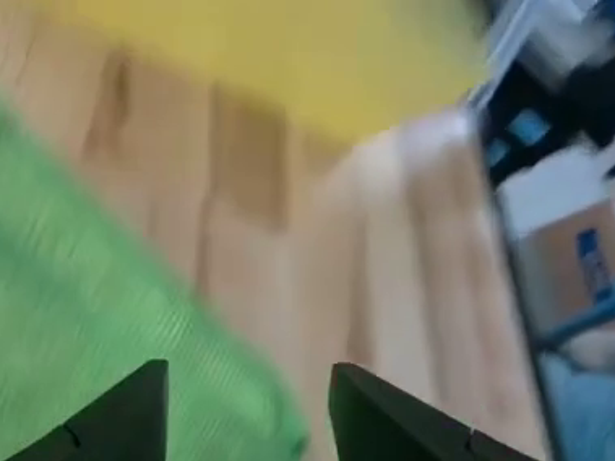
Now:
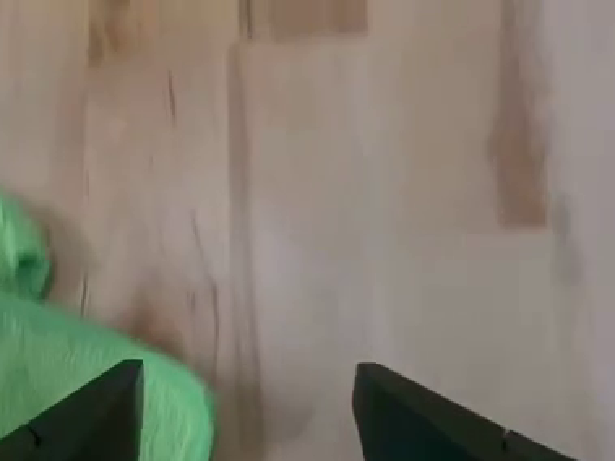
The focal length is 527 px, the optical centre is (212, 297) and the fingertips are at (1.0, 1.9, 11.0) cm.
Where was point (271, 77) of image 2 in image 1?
[229, 248]
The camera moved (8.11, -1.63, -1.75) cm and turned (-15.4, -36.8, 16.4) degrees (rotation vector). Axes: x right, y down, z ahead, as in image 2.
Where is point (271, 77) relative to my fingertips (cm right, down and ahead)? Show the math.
In image 1: (229, 248)
Lens distortion: small
Without the rotation = (229, 248) rotated by (15.4, 36.8, -16.4) degrees = (599, -7)
Parallax in x = 599 - 271 = 328 px
Pixels from centre = 599 - 212 = 387 px
Depth = (focal length * move right - pixels from centre * move ahead) / parallax = (527 * 8.11 - 387 * (-1.75)) / 328 = (4273.97 - (-677.25)) / 328 = 4951.22 / 328 = 15.1 cm
Right of the camera = (x - centre x) * depth / focal length = (271 - 212) * 15.1 / 527 = 1.7 cm
Down from the camera = (y - centre y) * depth / focal length = (77 - 297) * 15.1 / 527 = -6.3 cm
Offset = (right, down, depth) - fingertips = (1.7, -6.3, 15.1) - (1.0, 1.9, 11.0) = (0.7, -8.2, 4.1) cm
Between the fingers? no
